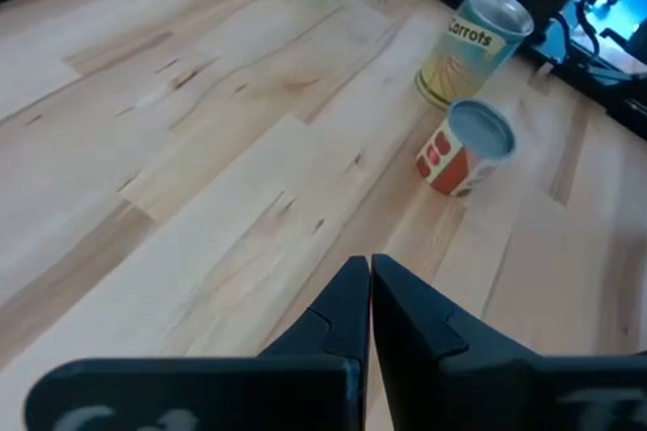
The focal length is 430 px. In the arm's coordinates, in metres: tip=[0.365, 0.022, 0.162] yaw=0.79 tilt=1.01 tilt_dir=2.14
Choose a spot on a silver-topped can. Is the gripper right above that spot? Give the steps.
Silver-topped can: at (489, 28)
Spot straight below the gripper: (250, 397)
Offset right in the image ≈ 0.155 m
Offset up in the image ≈ 0.283 m
Image right, in the arm's axes = (cos(yaw), sin(yaw)) = (cos(0.79), sin(0.79)) = (0.704, 0.710)
Image up, in the arm's axes = (-sin(yaw), cos(yaw)) = (-0.710, 0.704)
Move = offset right × image right + offset up × image up = 0.155 × (0.704, 0.710) + 0.283 × (-0.710, 0.704) = (-0.092, 0.309) m
Target = tip + move = (0.365, 0.022) + (-0.092, 0.309) = (0.273, 0.331) m
Distance to move = √((-0.092)² + 0.309²) = 0.322 m
Lined up (within 0.02 m)? 0.322 ≥ 0.02, so no
